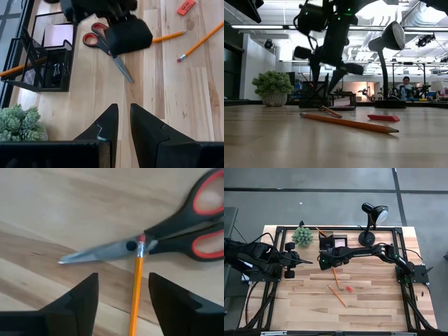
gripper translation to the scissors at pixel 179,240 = right by 4.9 centimeters; up by 1.9 centimeters; forward by 3.3 centimeters
